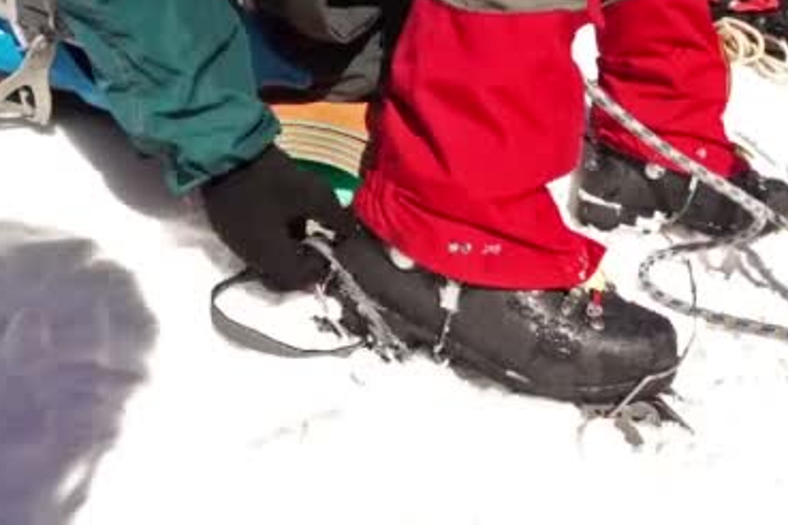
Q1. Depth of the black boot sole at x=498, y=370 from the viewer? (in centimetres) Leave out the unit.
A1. 154.2

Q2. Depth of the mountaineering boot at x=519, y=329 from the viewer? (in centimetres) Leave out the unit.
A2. 152.7

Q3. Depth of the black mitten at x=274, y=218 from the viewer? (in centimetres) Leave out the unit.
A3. 157.1

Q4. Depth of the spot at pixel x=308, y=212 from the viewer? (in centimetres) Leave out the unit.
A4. 158.8

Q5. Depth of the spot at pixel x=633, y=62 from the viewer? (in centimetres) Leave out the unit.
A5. 186.8

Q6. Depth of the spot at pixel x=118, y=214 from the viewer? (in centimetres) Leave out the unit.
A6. 167.4

